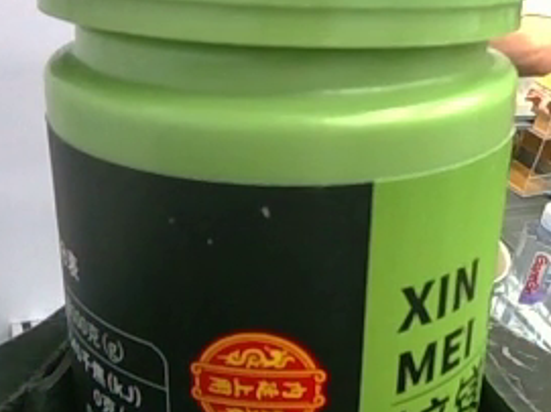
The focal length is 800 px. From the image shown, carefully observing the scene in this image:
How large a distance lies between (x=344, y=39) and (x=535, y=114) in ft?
9.804

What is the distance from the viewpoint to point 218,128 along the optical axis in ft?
0.214

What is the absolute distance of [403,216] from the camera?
71 mm

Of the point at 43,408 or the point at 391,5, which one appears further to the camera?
the point at 43,408

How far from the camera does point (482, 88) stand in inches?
2.86

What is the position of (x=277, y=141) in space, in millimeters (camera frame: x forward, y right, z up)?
(65, 0, 5)

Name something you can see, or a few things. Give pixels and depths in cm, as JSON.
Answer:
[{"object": "bottle", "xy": [283, 260], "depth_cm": 7.0}]

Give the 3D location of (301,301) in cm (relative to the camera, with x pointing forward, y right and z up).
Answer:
(7.2, 0.2, -0.9)

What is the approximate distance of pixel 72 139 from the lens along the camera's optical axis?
75 millimetres

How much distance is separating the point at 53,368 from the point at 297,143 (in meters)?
0.049

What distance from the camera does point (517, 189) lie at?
2958 millimetres

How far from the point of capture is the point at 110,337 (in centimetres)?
7.9

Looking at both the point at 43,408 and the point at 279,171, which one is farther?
the point at 43,408

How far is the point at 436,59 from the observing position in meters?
0.069

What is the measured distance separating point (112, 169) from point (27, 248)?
2.313 feet

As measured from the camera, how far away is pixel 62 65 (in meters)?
0.076
